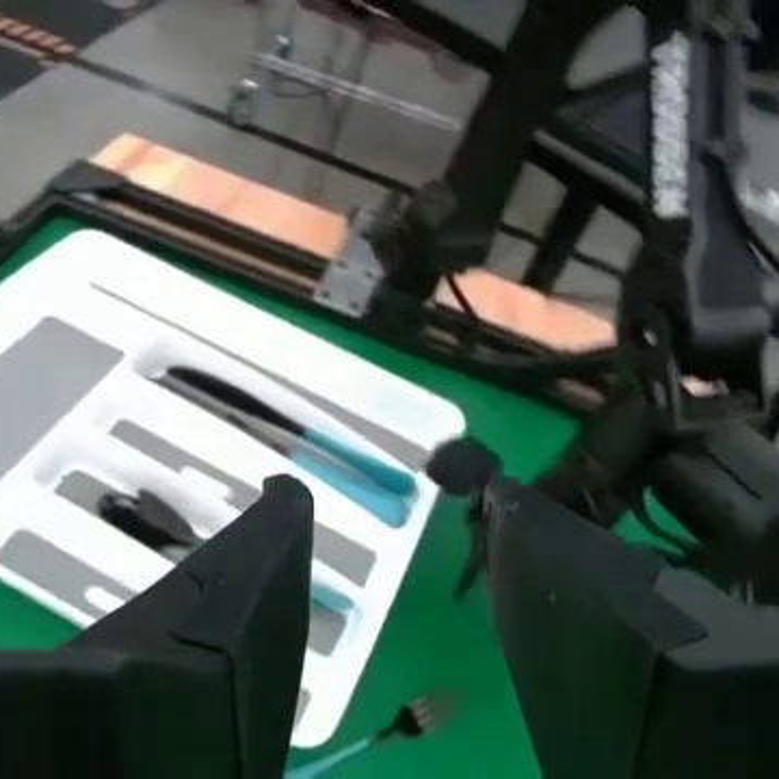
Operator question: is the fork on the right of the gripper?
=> yes
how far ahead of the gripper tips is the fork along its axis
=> About 27.0cm, forward only.
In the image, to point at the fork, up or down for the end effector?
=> Should be down.
